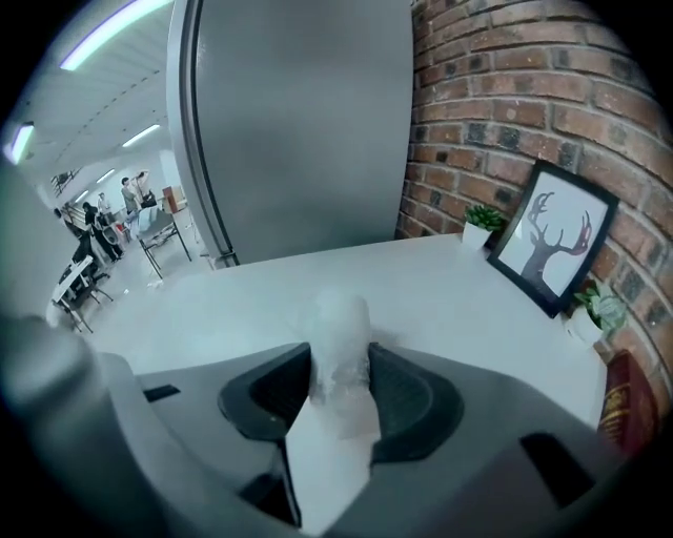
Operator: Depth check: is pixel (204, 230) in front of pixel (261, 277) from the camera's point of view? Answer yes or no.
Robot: no
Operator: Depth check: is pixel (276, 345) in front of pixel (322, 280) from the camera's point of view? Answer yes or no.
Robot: yes
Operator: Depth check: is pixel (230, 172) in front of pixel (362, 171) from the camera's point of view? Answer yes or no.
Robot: yes
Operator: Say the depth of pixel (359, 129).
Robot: 29.0 cm
